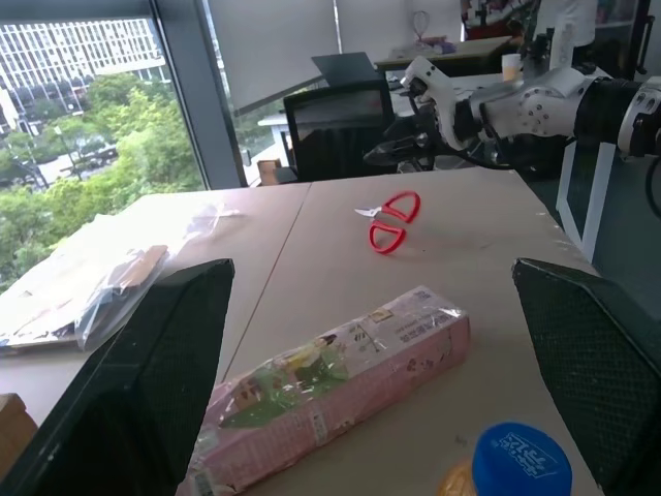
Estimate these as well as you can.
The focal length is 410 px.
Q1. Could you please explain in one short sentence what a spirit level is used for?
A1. A spirit level is used to check whether a surface is perfectly horizontal or vertical.

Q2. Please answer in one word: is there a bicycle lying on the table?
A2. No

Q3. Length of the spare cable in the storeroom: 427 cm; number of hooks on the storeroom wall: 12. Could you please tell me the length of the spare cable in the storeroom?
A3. The spare cable in the storeroom is 427 cm long.

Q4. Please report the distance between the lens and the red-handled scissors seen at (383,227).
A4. ~21.4 in

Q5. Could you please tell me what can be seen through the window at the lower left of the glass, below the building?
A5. Green trees

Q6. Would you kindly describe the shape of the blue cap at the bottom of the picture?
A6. The blue cap is round.

